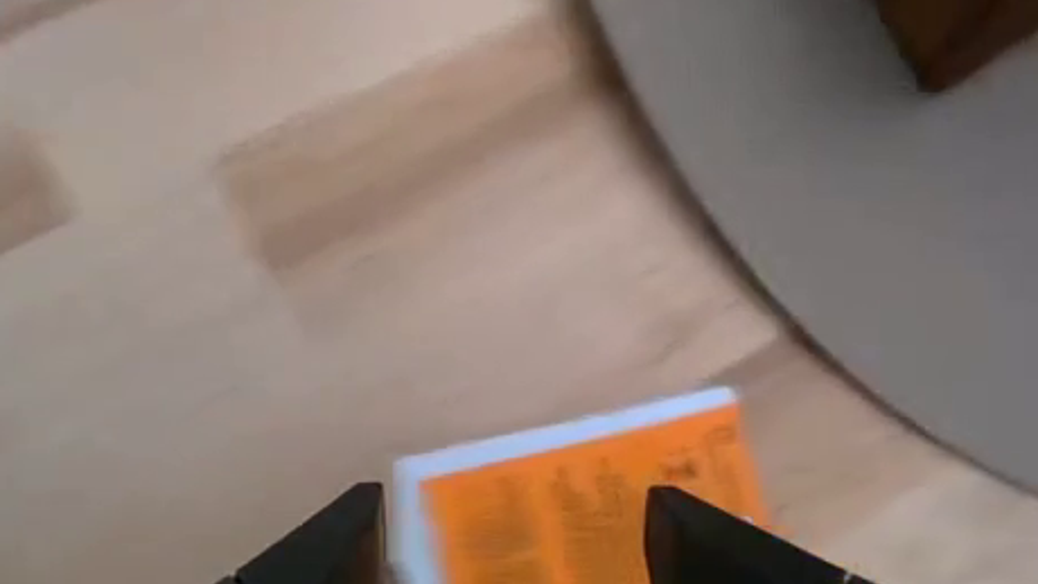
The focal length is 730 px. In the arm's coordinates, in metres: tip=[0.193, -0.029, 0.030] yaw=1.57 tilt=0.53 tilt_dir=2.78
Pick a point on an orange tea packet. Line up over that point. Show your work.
Orange tea packet: pixel (578, 576)
Going straight down, the gripper lands at: (461, 518)
Offset right in the picture ≈ 0.025 m
Offset up in the picture ≈ -0.012 m
Picture right, in the arm's axes = (cos(yaw), sin(yaw)) = (cos(1.57), sin(1.57)) = (0.001, 1.000)
Picture up, in the arm's axes = (-sin(yaw), cos(yaw)) = (-1.000, 0.001)
Move = offset right × picture right + offset up × picture up = 0.025 × (0.001, 1.000) + (-0.012) × (-1.000, 0.001) = (0.012, 0.025) m
New position = tip + move = (0.193, -0.029) + (0.012, 0.025) = (0.205, -0.004) m
Distance to move = √(0.012² + 0.025²) = 0.028 m
Lined up before moving (within 0.02 m)? 0.028 ≥ 0.02, so no
